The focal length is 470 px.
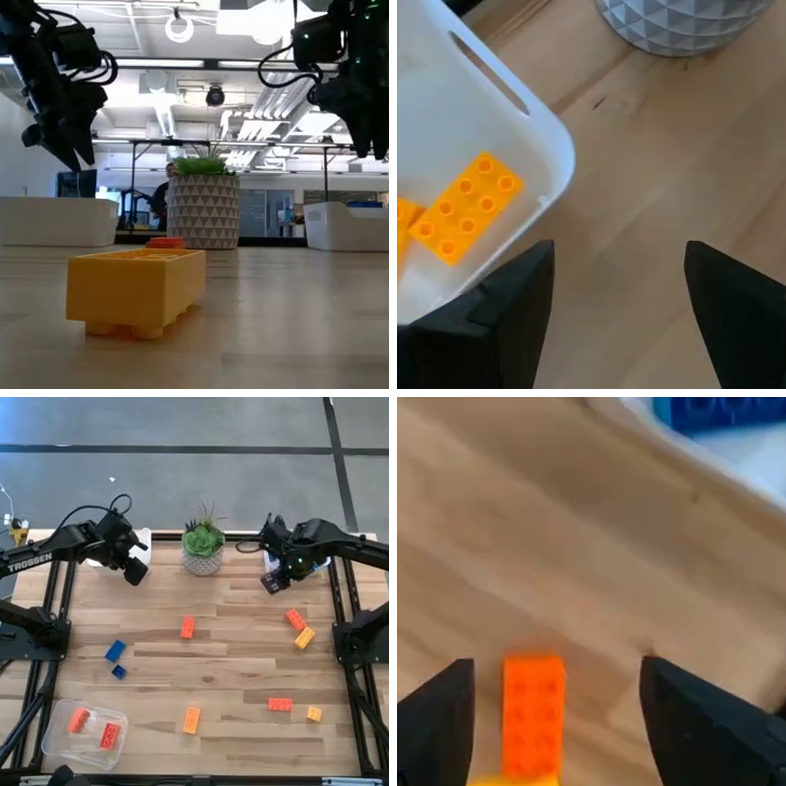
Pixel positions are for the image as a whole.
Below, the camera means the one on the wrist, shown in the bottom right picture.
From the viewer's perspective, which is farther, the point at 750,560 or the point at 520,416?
the point at 750,560

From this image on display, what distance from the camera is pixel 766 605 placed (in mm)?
281

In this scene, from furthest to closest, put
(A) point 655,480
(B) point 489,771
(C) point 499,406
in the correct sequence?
(B) point 489,771, (A) point 655,480, (C) point 499,406

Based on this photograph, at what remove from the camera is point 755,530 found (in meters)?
0.268

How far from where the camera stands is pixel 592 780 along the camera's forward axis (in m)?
0.287

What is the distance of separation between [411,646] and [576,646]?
9.1 centimetres

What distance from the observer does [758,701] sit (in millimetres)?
297

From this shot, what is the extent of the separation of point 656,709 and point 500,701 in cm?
17.9

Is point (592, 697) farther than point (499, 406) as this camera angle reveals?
Yes

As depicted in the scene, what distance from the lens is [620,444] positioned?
9.45 inches

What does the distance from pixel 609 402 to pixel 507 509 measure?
0.073 m

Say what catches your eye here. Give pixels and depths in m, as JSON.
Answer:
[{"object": "red-orange block", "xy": [535, 713], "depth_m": 0.244}]

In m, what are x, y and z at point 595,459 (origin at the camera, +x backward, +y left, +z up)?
(-0.239, -0.001, 0.067)

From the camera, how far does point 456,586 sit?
0.238 meters

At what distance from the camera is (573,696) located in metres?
0.269

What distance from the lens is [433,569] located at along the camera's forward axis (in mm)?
233

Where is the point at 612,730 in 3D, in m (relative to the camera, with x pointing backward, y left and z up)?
(-0.281, -0.011, -0.083)

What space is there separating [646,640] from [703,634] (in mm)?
34
